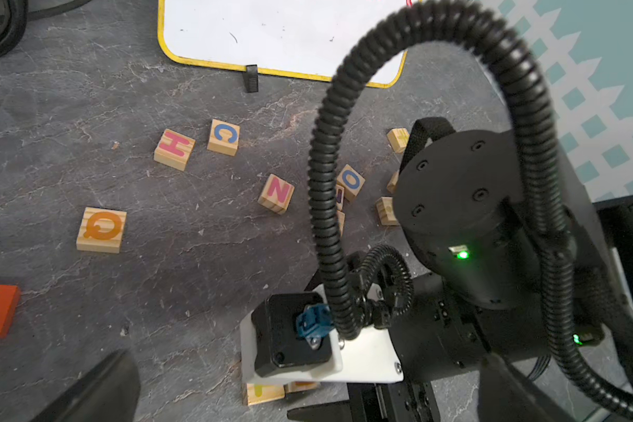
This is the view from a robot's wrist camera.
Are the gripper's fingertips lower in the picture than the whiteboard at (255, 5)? yes
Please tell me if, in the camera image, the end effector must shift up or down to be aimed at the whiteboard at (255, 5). up
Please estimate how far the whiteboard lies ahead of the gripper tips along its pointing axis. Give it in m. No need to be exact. 0.37 metres
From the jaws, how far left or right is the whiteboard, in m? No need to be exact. left: 0.05 metres
